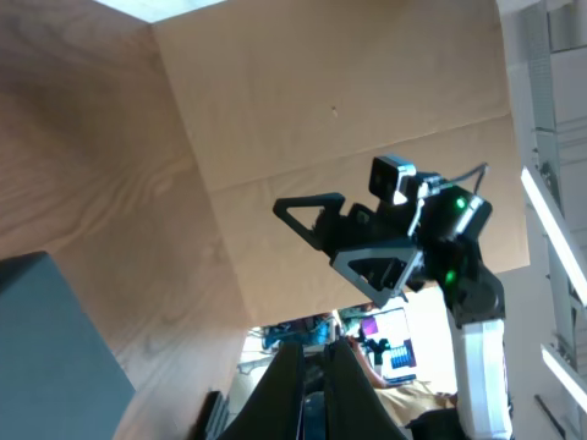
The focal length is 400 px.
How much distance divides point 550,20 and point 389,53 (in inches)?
106.87

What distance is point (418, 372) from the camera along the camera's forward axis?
10.472ft

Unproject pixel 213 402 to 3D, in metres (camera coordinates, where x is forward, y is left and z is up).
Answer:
(0.766, 0.152, -0.349)

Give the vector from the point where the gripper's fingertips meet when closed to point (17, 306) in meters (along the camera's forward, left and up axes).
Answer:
(0.232, 0.224, -0.035)

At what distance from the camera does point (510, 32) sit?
3074 millimetres

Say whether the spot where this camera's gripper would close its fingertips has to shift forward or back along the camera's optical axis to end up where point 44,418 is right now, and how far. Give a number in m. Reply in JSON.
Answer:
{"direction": "forward", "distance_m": 0.230}

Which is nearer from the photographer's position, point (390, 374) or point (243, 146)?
point (243, 146)

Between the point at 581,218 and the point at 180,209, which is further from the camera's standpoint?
the point at 581,218

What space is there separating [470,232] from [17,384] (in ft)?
1.458

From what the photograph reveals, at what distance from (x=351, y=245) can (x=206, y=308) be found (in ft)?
1.778

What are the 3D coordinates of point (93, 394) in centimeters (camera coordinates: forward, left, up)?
(38.0, 18.6, -16.3)

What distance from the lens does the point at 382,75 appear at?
91.6cm

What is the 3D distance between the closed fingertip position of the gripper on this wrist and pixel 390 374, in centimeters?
335.0

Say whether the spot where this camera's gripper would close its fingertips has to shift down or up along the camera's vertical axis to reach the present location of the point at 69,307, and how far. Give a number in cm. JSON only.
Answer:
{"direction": "down", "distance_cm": 4.7}

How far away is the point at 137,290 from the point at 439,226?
465 mm

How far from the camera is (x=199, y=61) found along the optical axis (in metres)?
0.950

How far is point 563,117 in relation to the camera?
296.8cm

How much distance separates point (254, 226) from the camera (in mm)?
1064

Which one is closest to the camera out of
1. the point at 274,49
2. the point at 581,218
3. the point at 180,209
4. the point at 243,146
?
the point at 180,209

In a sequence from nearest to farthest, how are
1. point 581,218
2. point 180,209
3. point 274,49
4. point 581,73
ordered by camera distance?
point 180,209 → point 274,49 → point 581,73 → point 581,218

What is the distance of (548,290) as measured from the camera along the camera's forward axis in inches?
146.96

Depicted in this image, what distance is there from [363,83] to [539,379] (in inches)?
174.16

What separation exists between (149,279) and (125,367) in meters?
0.157

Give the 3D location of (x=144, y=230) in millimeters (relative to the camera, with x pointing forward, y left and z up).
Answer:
(704, 256, -18)

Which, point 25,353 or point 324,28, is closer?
point 25,353

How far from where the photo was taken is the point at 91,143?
2.010ft

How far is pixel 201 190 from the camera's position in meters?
1.008
